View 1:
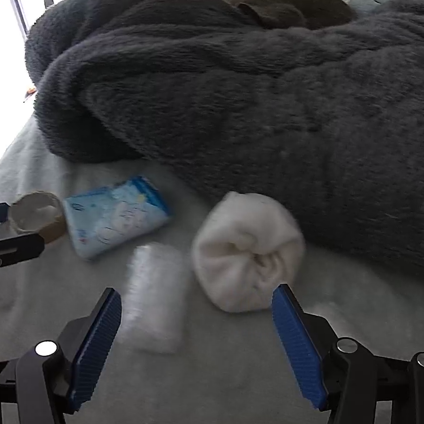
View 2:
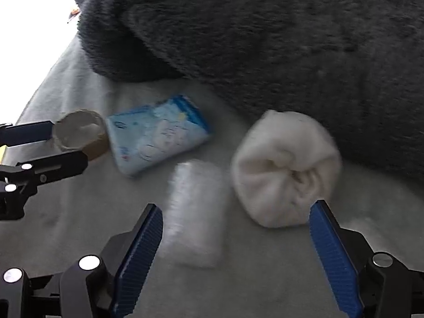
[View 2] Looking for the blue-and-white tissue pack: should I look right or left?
Left
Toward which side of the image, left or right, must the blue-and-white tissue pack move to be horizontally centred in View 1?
Right
